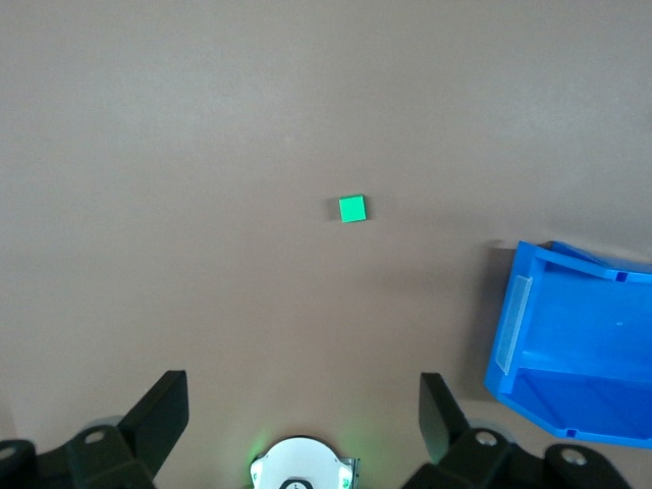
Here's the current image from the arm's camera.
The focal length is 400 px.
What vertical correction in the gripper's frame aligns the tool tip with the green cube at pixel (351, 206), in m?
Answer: 0.088 up
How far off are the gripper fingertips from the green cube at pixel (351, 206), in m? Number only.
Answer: 0.436
